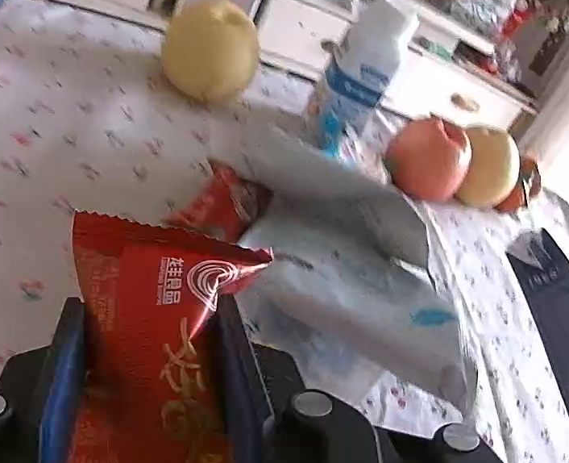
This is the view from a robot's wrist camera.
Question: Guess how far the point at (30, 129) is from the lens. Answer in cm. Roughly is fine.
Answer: 27

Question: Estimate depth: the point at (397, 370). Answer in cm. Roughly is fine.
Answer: 22

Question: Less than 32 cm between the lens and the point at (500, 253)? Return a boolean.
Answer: False

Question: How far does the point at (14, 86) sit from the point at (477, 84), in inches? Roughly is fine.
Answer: 66

